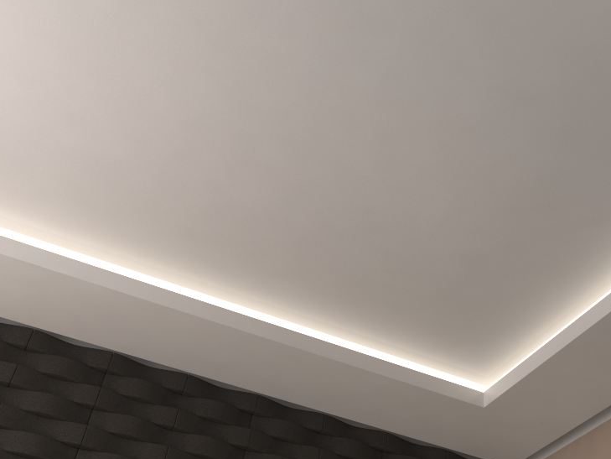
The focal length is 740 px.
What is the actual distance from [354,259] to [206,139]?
93 centimetres

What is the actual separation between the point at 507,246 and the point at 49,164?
2004mm

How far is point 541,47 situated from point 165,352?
2.48 m

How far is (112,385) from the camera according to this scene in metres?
3.92

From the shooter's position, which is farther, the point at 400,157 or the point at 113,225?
the point at 113,225

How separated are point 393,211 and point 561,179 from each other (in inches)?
28.4

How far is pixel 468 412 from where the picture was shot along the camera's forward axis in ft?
13.3

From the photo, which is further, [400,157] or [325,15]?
[400,157]

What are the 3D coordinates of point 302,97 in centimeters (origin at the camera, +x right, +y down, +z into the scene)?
(-1, -49, 275)

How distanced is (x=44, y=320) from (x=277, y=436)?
1333mm

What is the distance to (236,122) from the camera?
2.89 m

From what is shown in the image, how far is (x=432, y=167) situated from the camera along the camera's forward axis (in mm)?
2934

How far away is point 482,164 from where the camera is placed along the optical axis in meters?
2.88

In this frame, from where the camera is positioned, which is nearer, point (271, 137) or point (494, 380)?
point (271, 137)

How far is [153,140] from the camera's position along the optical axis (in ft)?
9.94

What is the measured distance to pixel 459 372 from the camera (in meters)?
4.10

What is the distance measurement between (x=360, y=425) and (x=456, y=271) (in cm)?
141

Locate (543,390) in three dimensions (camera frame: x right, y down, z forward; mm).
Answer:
(1240, 842, 3797)

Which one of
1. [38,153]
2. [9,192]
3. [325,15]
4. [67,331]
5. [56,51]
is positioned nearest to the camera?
[325,15]

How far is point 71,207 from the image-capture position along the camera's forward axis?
135 inches

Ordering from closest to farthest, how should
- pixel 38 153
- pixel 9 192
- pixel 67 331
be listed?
1. pixel 38 153
2. pixel 9 192
3. pixel 67 331

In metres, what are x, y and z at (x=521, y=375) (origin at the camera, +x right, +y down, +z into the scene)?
(1.11, 0.75, 3.74)

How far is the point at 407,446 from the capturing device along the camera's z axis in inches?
172
